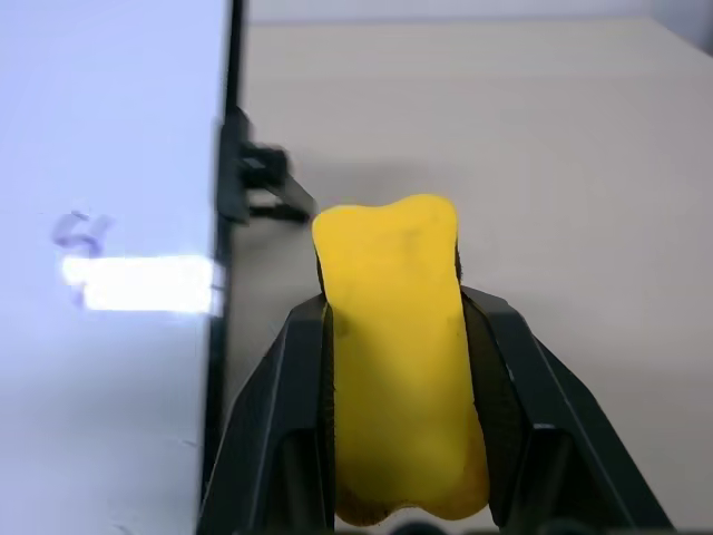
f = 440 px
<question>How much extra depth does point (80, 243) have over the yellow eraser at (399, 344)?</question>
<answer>4.2 cm</answer>
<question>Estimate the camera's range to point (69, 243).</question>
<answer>12.8 cm</answer>
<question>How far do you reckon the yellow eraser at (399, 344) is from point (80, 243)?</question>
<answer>10.1 cm</answer>
